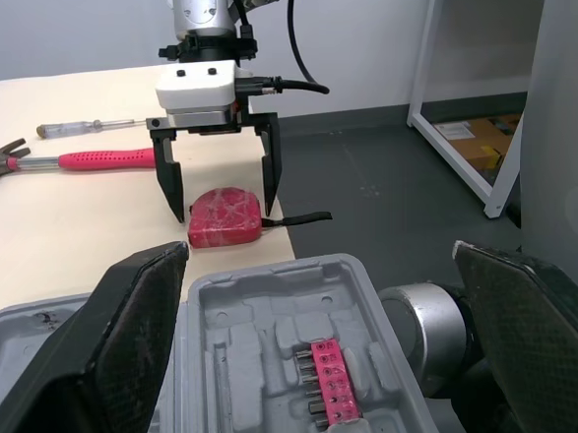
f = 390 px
Distance to the point at x=109, y=197 exceeds distance to the point at x=480, y=332 by how much?
[A] 14.6 centimeters [B] 27.6 centimeters [C] 7.7 centimeters
[B] 27.6 centimeters
Let me know the depth of the point at x=343, y=382.
[A] 21.1 centimeters [B] 52.7 centimeters [C] 33.3 centimeters [D] 83.3 centimeters
[A] 21.1 centimeters
Compute the norm of the vector from the point at x=114, y=128 to the point at x=480, y=332.
[A] 30.1 centimeters [B] 47.4 centimeters
[B] 47.4 centimeters
